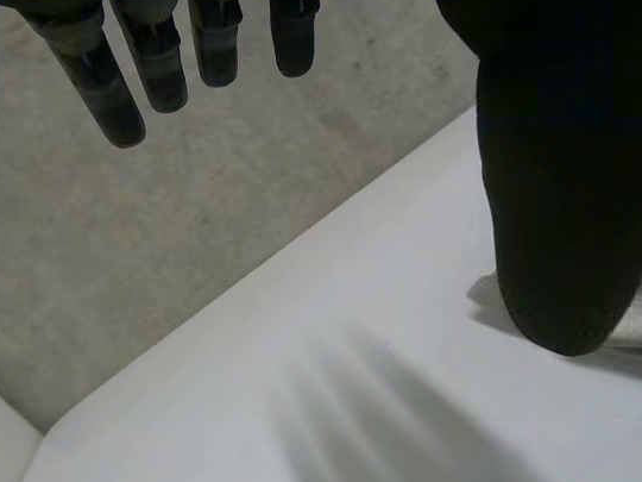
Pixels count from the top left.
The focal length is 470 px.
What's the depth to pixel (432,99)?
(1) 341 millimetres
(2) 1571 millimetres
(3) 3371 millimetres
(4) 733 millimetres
(4)
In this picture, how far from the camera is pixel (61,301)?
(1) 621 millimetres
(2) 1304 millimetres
(1)
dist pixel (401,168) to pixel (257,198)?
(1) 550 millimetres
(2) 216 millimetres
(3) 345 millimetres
(2)
